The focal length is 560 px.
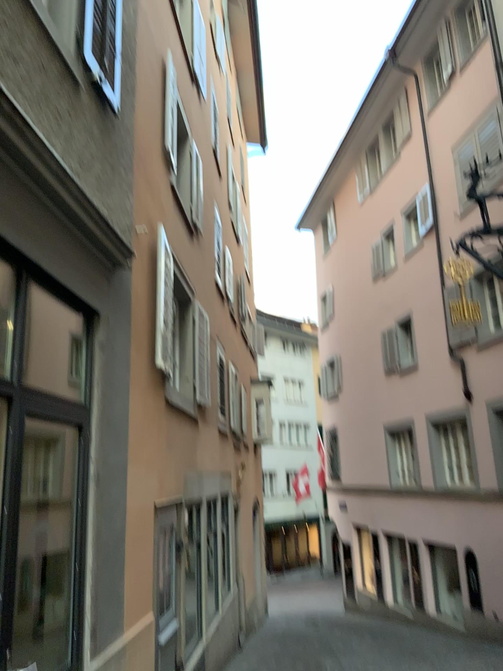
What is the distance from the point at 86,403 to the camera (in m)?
3.65

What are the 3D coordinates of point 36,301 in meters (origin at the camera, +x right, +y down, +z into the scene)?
(-1.18, -0.18, 3.06)

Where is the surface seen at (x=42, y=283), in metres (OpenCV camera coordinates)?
(-1.16, -0.28, 3.09)

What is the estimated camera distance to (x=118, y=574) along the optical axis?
3990mm

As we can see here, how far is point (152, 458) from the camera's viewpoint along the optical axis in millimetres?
4867

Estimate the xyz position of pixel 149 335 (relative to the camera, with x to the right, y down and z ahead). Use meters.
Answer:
(-0.91, 0.02, 4.94)

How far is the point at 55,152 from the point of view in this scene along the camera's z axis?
3.19 meters

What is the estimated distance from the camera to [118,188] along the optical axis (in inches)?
175

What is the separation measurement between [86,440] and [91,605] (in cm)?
102

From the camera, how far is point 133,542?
4.32m

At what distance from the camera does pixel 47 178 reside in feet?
9.86

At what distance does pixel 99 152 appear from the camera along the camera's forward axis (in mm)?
4090

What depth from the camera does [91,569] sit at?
3.56 m

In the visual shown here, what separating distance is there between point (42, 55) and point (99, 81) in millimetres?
967
